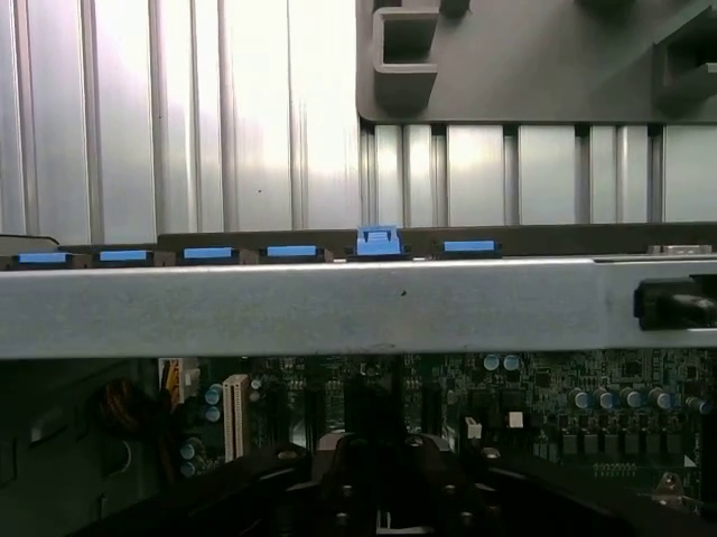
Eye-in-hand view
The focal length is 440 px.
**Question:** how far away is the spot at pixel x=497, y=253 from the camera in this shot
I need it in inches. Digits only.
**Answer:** 4.0

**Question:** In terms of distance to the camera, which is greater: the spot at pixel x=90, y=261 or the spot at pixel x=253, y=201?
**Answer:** spot at pixel x=253, y=201

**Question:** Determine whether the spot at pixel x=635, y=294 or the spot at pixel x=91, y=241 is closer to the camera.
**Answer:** spot at pixel x=635, y=294

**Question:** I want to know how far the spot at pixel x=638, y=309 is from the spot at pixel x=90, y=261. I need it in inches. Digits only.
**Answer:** 4.7

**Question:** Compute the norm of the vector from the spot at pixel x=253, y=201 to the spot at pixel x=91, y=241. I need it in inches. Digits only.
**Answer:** 3.8

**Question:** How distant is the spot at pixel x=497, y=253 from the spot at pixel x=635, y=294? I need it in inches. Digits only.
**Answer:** 1.2

